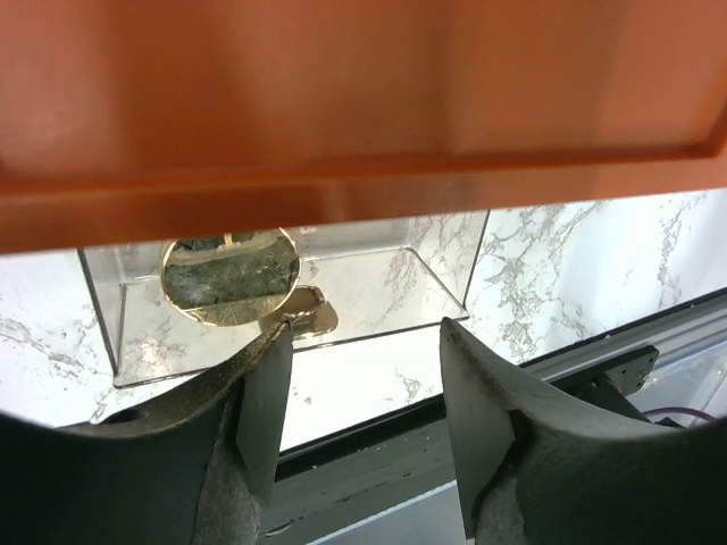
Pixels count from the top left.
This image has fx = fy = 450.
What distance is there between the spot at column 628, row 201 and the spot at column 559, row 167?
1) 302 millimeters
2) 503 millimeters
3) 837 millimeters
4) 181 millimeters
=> 1
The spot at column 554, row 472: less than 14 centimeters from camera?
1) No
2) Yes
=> 2
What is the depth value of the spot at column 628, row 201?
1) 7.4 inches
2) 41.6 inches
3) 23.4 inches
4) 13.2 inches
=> 4
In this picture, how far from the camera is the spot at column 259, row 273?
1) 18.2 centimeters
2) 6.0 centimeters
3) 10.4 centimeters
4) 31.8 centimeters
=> 1
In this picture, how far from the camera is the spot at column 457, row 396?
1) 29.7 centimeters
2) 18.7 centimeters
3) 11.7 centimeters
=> 3
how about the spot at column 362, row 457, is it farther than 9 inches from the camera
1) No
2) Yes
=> 2
